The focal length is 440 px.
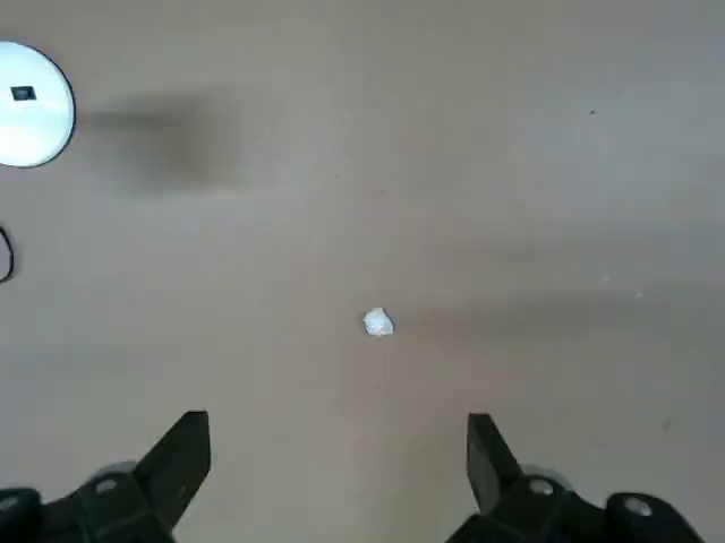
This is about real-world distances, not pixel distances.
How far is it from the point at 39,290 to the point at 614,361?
0.727 m

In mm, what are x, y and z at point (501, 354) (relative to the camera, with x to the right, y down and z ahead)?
(168, 95, 541)

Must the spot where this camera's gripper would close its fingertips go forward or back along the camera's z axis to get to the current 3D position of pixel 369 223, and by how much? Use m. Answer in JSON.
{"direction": "forward", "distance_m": 0.366}

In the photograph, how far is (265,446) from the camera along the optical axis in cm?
57.4

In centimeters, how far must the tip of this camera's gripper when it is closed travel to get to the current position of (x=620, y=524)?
9.1

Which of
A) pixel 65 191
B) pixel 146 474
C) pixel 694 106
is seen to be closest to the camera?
pixel 146 474

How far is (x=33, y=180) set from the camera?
1.746ft

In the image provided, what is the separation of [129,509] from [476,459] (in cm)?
9.1

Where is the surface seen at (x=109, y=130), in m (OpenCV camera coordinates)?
(-0.304, -0.176, 0.519)

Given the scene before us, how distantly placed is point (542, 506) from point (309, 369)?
481mm

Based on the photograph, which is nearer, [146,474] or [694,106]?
[146,474]

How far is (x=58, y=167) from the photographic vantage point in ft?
1.734

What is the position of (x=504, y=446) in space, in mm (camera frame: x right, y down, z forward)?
(37, 45, 116)

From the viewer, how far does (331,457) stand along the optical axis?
572 mm

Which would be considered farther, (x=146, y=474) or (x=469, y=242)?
(x=469, y=242)

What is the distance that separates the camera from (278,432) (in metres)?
0.570

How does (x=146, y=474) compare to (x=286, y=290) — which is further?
(x=286, y=290)

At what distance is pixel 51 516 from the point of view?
3.76 inches

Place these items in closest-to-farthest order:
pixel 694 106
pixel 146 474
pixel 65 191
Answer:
1. pixel 146 474
2. pixel 694 106
3. pixel 65 191

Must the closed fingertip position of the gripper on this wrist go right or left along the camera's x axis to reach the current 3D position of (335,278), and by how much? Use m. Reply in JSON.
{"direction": "left", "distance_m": 0.026}

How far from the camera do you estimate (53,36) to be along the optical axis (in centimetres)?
50.4

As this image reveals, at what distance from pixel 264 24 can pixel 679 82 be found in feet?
1.531

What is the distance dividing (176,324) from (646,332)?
1.904 ft

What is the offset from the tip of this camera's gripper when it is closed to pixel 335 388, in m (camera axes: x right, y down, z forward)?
(-0.028, 0.090, 0.400)

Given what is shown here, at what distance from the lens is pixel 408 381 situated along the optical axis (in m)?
0.551

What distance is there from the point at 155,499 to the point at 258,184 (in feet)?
1.480

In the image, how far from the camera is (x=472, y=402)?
0.552 metres
